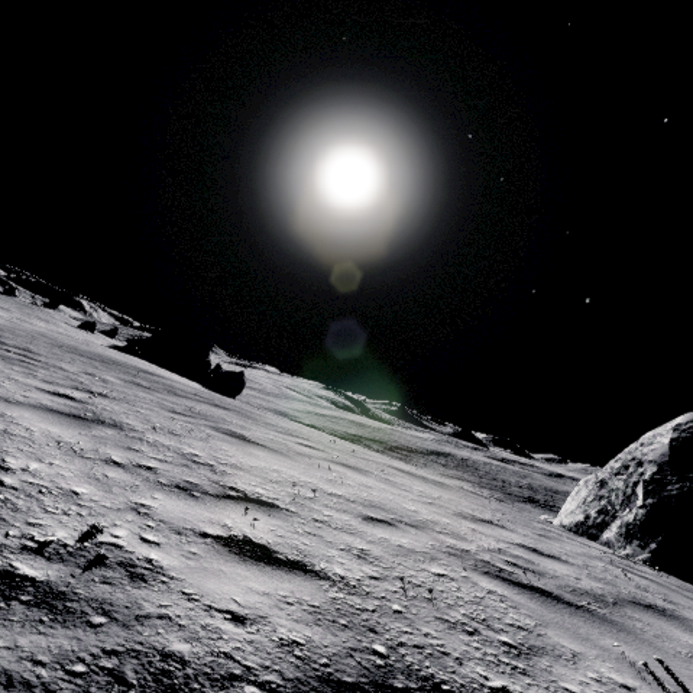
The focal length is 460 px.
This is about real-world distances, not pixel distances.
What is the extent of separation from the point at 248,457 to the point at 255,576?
3.20 metres

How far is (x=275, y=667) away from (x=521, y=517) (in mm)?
8457

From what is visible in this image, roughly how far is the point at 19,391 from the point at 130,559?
389cm

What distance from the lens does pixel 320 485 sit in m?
5.27

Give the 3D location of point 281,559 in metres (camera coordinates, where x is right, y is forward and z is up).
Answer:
(-0.36, 2.71, -1.18)

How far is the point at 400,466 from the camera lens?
10561 mm

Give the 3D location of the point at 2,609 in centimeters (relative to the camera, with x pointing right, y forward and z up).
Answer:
(-107, 152, -81)

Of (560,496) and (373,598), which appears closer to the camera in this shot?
(373,598)

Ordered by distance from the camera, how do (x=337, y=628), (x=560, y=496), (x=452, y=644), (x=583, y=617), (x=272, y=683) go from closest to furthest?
(x=272, y=683)
(x=337, y=628)
(x=452, y=644)
(x=583, y=617)
(x=560, y=496)

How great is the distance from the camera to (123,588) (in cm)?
187

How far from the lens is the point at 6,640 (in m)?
1.40

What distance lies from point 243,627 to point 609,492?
42.0 ft

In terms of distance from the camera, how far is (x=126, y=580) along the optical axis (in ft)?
6.33

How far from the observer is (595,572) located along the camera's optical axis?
5.49 m

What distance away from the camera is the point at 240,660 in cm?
167

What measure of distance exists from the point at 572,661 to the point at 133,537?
7.89ft

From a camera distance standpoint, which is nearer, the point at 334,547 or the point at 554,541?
the point at 334,547

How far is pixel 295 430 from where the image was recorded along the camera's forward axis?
10.5m

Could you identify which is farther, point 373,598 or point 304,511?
point 304,511

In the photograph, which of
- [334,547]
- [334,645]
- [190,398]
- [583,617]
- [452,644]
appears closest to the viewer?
[334,645]

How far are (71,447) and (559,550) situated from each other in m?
5.85

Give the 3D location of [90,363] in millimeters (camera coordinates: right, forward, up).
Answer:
(-5992, 10922, -380)

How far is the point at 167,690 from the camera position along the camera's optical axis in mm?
1419
